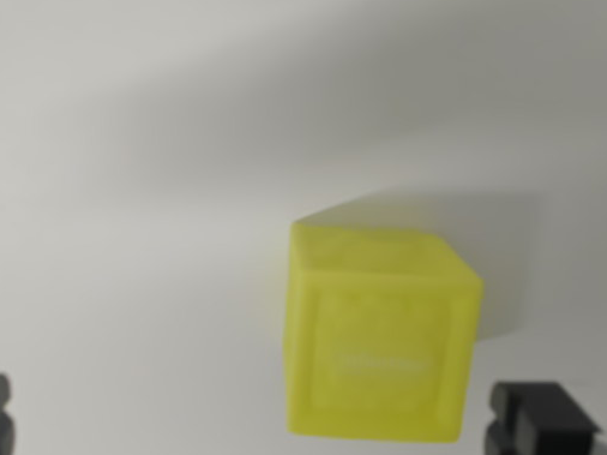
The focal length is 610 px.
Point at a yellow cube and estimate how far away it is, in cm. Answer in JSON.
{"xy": [383, 310], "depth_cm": 17.9}
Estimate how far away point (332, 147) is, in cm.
21.9
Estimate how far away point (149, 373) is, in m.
0.245
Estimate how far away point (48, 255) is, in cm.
23.2
